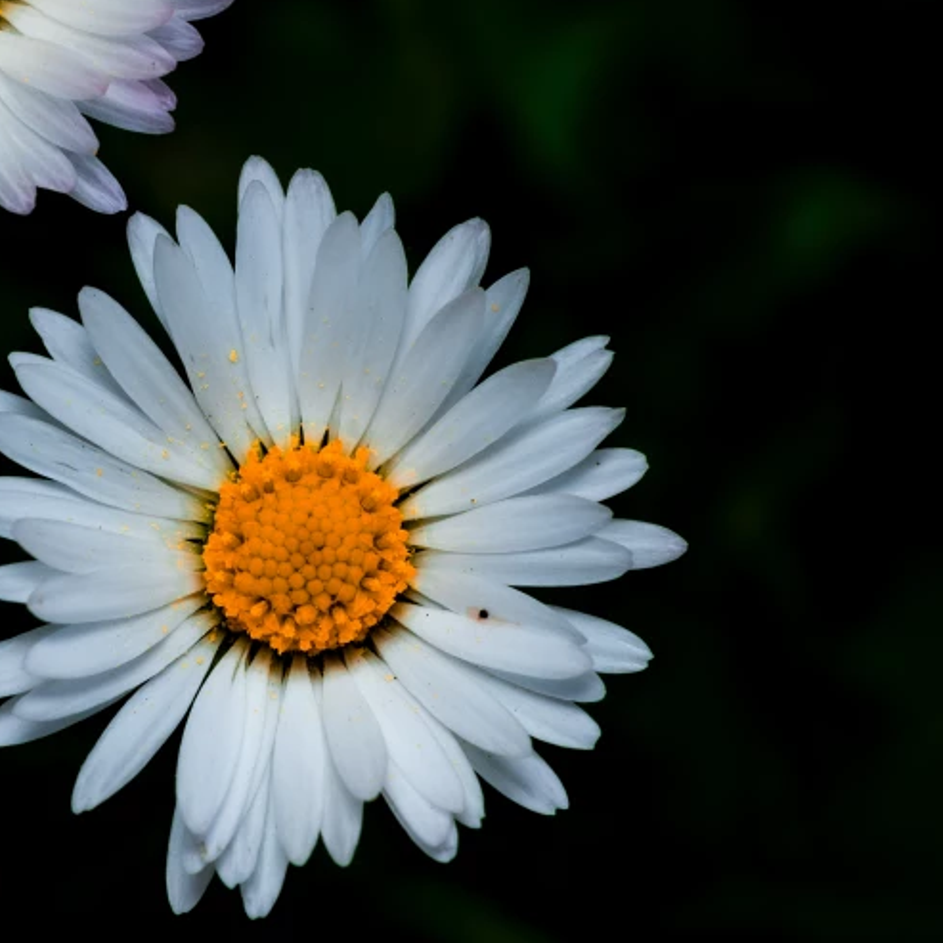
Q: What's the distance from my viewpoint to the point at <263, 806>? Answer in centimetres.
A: Maybe 11.5 centimetres.
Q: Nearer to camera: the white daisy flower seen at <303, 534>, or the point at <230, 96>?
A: Should be the white daisy flower seen at <303, 534>.
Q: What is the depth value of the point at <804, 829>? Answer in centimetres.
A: That's 14.8 centimetres.
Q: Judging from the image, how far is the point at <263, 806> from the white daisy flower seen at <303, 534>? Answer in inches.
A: Approximately 0.4 inches.
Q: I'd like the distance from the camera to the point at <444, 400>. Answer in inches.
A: 4.6 inches or so.
